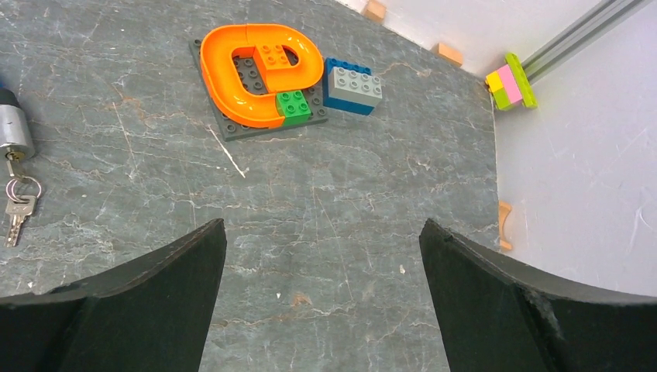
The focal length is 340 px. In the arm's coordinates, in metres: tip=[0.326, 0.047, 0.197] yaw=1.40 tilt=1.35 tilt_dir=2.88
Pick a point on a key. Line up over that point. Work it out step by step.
Key: at (19, 211)
Where the gripper would land: (248, 286)
Offset right in the image ≈ -0.184 m
Offset up in the image ≈ 0.044 m
Image right, in the arm's axes = (cos(yaw), sin(yaw)) = (cos(1.40), sin(1.40)) = (0.170, 0.985)
Image up, in the arm's axes = (-sin(yaw), cos(yaw)) = (-0.985, 0.170)
Move = offset right · image right + offset up · image up = -0.184 · (0.170, 0.985) + 0.044 · (-0.985, 0.170) = (-0.075, -0.174) m
New position = tip + move = (0.326, 0.047) + (-0.075, -0.174) = (0.251, -0.127) m
Length of the move = √((-0.075)² + (-0.174)²) = 0.189 m
Lined up to begin with (within 0.02 m)? 0.189 ≥ 0.02, so no
